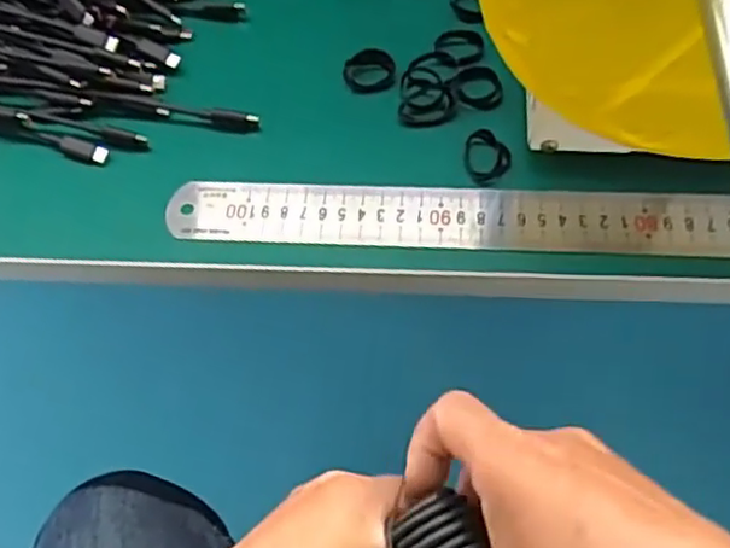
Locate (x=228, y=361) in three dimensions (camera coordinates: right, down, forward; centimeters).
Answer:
(-29.8, 19.1, 167.9)

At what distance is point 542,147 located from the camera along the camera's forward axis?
0.398m

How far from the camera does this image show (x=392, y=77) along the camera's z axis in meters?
0.447

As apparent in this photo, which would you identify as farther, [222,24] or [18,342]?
[18,342]

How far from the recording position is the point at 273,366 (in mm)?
1679

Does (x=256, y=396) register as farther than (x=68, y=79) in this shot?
Yes

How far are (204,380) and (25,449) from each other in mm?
431

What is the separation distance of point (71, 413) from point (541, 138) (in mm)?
1515

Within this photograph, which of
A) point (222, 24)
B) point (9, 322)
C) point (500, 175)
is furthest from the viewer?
point (9, 322)

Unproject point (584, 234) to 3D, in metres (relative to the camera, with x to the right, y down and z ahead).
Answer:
(0.107, -0.019, 0.384)

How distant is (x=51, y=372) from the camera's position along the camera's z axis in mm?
1646

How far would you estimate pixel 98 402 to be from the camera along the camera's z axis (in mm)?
1666

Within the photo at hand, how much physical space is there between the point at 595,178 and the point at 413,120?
0.335ft

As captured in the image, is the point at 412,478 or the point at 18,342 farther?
the point at 18,342

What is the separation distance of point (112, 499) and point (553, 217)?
33.9cm

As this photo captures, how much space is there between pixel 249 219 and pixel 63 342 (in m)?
1.380

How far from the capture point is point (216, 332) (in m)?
1.654

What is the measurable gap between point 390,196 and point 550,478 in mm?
197

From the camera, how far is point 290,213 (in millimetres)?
399

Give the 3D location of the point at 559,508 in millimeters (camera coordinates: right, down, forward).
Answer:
(58, 70, 233)

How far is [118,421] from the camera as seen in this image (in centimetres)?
167.7

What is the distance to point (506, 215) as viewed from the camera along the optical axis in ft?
1.288

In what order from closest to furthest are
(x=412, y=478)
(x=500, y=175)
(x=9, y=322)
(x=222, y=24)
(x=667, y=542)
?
1. (x=667, y=542)
2. (x=412, y=478)
3. (x=500, y=175)
4. (x=222, y=24)
5. (x=9, y=322)
